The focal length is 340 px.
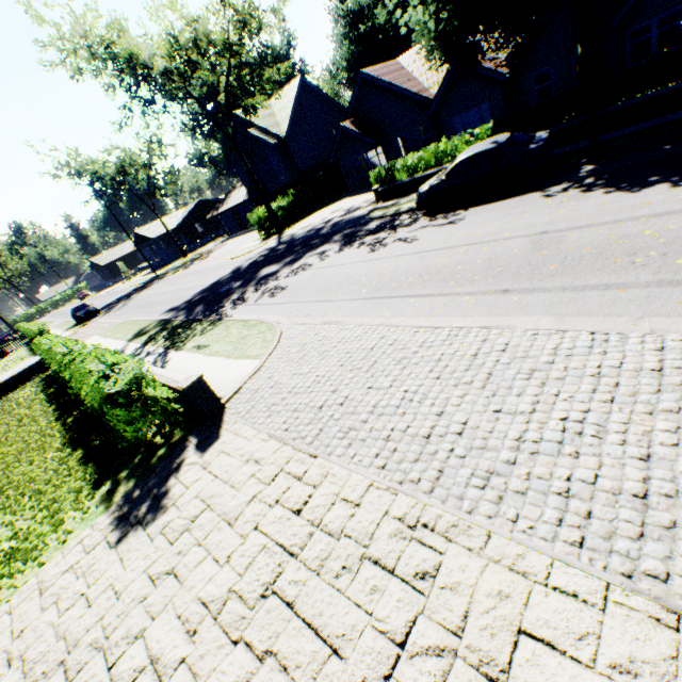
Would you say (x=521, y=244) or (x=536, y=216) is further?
(x=536, y=216)

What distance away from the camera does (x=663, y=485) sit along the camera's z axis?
296 centimetres

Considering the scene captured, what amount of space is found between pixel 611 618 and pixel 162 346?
47.7ft

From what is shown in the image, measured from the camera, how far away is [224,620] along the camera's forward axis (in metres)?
3.62

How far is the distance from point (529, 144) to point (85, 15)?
85.9 ft

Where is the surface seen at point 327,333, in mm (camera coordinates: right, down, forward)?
(-328, -197, 8391)

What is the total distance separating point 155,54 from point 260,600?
30787mm

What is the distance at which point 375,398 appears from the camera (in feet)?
18.2

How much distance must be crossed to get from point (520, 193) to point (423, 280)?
5.74 metres

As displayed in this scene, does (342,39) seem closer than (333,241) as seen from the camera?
No

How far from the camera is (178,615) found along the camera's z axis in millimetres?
3891

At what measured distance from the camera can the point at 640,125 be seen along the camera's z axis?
1160cm

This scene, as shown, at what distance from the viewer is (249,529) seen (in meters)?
4.48

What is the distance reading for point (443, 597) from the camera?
2988mm

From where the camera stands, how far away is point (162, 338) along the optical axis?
48.8ft

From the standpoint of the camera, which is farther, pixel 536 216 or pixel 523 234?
pixel 536 216

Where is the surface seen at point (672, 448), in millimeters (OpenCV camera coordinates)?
(3067, 989, 3150)

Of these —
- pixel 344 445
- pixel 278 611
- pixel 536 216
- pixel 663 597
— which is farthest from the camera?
pixel 536 216

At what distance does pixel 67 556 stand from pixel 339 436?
16.0 feet

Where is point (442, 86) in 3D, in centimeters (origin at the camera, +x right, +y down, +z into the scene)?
(660, -1648, 2211)

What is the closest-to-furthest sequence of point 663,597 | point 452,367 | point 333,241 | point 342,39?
point 663,597 < point 452,367 < point 333,241 < point 342,39

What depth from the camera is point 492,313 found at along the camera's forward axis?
20.3ft

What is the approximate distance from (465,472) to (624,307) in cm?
352
